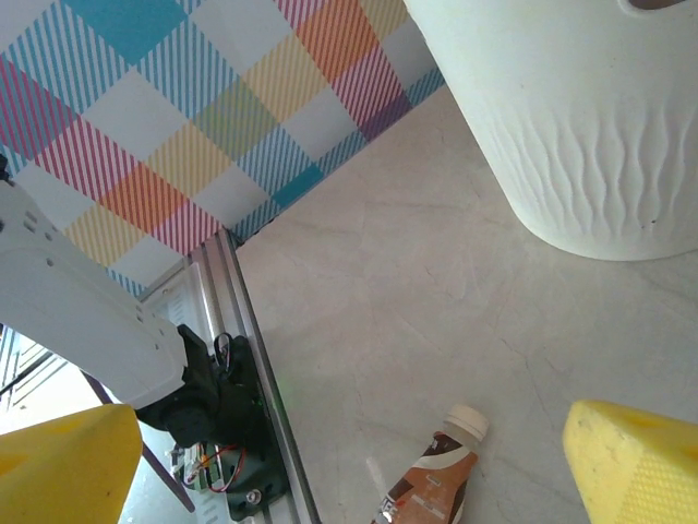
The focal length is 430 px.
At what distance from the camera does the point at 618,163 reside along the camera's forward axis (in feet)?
0.831

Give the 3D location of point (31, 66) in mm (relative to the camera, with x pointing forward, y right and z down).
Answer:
(456, -336, -212)

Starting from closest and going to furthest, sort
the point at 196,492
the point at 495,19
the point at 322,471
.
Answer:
1. the point at 495,19
2. the point at 322,471
3. the point at 196,492

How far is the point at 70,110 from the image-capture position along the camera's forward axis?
0.499m

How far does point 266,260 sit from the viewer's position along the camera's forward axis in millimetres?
598

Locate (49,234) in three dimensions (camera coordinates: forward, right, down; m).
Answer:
(0.268, -0.186, -0.019)

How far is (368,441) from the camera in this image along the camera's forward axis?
40.1 cm

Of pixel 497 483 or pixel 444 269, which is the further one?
pixel 444 269

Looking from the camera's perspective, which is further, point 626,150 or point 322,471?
point 322,471

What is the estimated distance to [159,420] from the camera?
0.375 metres

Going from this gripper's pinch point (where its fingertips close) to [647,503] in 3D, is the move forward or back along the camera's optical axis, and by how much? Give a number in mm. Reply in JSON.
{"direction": "back", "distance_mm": 23}

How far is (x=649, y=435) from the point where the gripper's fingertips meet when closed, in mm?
55

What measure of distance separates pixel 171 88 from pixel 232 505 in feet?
1.572

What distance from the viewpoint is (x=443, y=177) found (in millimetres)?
509

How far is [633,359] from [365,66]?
48.2 centimetres

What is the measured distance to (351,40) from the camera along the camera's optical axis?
1.856ft

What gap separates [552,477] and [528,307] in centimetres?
13.9

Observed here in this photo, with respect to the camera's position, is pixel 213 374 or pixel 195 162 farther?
pixel 195 162

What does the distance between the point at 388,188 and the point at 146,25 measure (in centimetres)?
33.1

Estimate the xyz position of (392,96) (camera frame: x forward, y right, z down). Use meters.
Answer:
(0.643, 0.073, -0.251)

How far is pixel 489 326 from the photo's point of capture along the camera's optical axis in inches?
15.56

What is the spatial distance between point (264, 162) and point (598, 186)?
47.0 cm

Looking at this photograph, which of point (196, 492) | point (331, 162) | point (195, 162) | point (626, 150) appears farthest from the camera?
point (331, 162)

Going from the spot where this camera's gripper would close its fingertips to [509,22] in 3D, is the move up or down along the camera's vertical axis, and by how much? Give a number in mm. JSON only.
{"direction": "up", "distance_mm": 144}

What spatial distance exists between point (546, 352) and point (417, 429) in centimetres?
13.1

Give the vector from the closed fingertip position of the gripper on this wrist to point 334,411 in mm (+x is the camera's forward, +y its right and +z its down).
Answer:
(342, -11, 115)

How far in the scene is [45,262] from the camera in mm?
255
